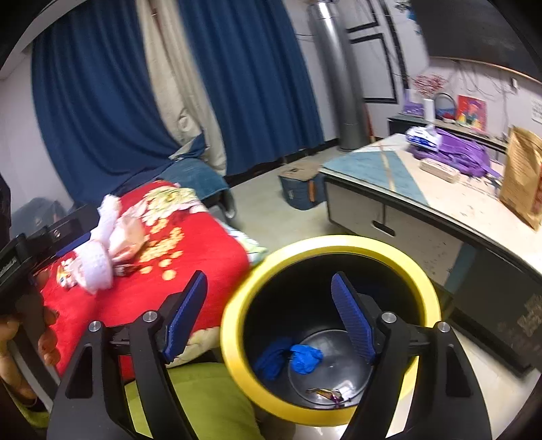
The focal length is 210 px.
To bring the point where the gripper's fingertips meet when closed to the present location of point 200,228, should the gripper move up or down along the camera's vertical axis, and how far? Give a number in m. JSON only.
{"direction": "up", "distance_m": 0.026}

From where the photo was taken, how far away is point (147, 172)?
1.492m

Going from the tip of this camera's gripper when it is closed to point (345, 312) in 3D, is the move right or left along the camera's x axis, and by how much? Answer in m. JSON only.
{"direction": "right", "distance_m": 0.037}

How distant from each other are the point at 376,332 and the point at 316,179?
128.0 centimetres

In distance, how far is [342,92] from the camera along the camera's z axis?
5.750 ft

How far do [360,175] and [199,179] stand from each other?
2.590 feet

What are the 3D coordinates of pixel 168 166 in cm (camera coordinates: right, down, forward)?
(-81.7, -45.7, 150.7)

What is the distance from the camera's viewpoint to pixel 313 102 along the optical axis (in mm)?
1931

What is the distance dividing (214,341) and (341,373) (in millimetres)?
295

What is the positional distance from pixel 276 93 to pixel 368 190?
166.9 centimetres

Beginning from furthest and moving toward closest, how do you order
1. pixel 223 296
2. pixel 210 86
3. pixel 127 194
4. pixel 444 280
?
pixel 210 86, pixel 127 194, pixel 444 280, pixel 223 296

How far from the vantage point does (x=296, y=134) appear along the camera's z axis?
2093mm

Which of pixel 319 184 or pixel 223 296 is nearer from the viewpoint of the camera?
pixel 223 296

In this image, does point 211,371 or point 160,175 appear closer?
point 211,371

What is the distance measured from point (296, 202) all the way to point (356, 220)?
0.649 meters

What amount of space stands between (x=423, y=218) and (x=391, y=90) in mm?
1926

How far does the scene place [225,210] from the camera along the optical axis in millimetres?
1170

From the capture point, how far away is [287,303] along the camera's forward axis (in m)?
0.357

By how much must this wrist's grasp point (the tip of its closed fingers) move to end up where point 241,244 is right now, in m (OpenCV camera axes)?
(-0.041, -0.005, 0.166)

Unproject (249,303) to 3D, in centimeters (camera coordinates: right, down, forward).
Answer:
(-2.8, 11.4, 27.8)

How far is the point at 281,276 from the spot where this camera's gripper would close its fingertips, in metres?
0.202

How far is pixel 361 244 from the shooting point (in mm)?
296

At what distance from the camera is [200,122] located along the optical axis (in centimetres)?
153.8

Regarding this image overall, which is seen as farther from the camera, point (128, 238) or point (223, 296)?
point (128, 238)

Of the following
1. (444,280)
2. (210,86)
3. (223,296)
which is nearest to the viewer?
(223,296)

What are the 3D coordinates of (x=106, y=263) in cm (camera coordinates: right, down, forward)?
(-23.2, 5.9, 22.5)

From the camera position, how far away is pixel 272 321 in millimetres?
347
